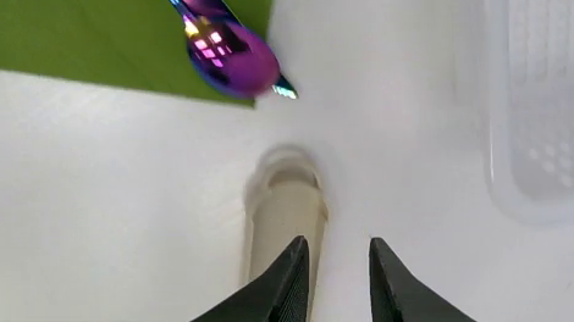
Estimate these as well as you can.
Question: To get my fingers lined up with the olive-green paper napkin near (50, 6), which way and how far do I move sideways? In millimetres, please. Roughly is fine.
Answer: left: 142 millimeters

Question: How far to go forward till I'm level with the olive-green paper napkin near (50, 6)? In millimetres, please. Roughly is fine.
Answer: about 134 millimeters

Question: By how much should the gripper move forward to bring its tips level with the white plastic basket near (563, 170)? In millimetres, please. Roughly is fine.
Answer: about 96 millimeters

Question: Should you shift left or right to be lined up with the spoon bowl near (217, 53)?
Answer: left

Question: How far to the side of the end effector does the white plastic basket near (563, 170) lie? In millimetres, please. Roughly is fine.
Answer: right: 124 millimeters

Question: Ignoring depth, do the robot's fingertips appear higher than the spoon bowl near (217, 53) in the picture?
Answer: no

